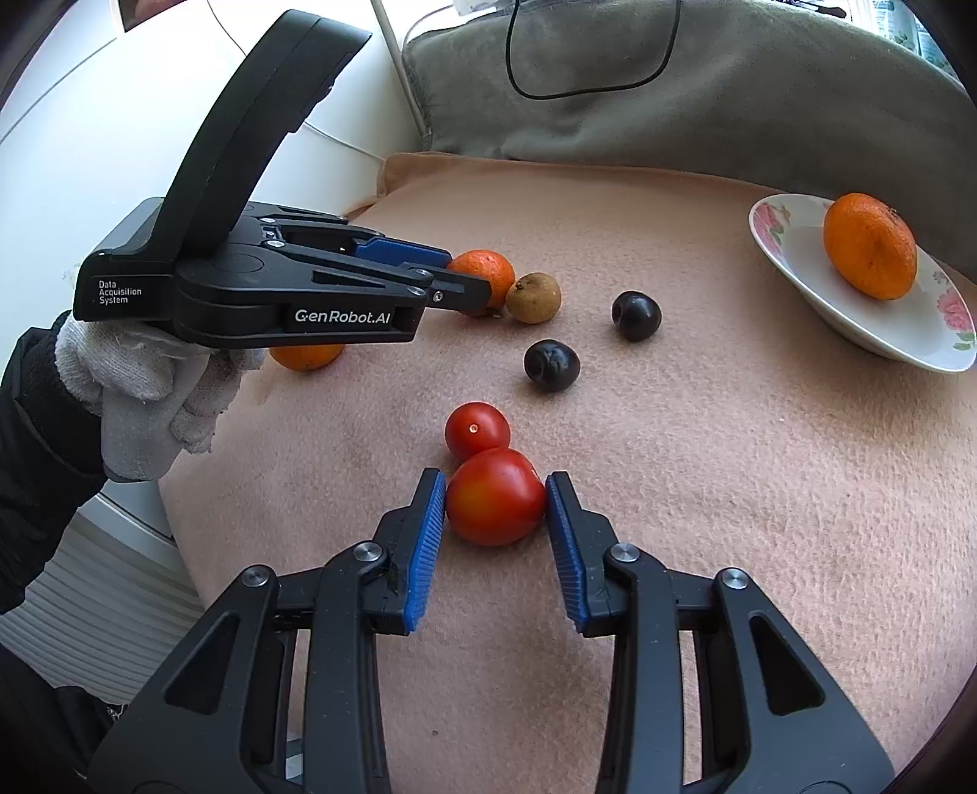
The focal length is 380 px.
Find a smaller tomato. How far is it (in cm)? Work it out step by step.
Pixel: (476, 428)
Opposite edges: (445, 438), (505, 419)
Span in the image = √((505 - 445)² + (438 - 419)²) = 63 px
Physical span ≈ 2.3 cm
Distance = focal length · physical span / span in the image = 380 · 2.3 / 63 = 13.9 cm
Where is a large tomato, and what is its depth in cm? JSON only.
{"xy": [496, 495], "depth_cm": 10.9}
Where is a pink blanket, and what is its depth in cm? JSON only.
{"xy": [748, 439], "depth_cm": 12.2}
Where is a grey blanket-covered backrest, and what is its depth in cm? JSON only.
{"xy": [755, 120], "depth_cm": 17.7}
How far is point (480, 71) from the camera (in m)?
0.304
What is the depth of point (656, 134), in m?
0.241
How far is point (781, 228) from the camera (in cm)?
17.6
